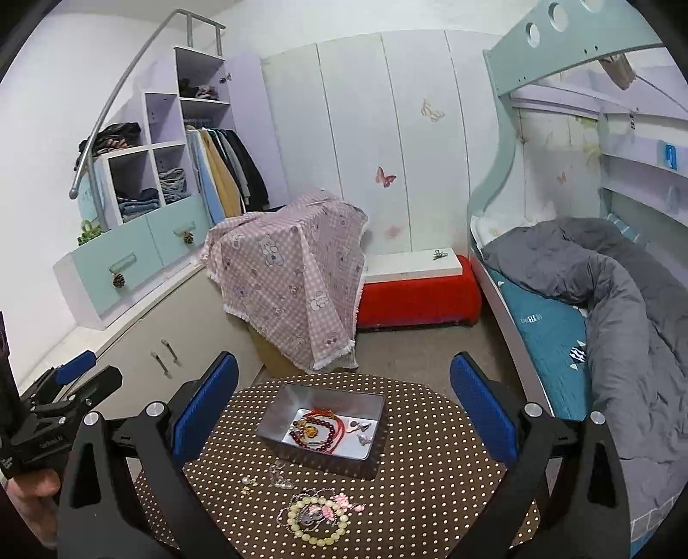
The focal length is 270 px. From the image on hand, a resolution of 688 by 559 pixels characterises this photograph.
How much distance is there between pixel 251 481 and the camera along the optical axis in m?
0.264

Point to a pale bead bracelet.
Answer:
(315, 519)

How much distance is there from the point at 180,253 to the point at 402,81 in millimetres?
1491

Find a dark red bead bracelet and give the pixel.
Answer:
[315, 432]

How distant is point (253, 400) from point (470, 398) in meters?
0.412

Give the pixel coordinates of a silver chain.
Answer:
(280, 474)

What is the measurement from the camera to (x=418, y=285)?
139.2 centimetres

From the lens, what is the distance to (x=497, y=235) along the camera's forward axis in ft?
4.295

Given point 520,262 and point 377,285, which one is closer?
point 520,262

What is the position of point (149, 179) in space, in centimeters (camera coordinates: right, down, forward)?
(-83.3, -43.7, 85.7)

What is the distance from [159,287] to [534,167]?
2.091 m

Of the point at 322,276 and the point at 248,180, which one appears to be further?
the point at 248,180

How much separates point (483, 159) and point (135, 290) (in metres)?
1.870

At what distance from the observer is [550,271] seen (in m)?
0.868

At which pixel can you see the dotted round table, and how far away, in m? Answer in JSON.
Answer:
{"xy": [430, 473], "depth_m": 0.245}

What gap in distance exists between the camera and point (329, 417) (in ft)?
1.148

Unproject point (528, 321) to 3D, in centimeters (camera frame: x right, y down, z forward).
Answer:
(68.5, 15.1, 80.0)

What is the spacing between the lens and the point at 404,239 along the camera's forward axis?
1.653 m

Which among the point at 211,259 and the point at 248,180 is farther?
the point at 248,180

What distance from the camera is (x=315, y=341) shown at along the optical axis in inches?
40.78

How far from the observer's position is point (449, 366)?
4.103 ft
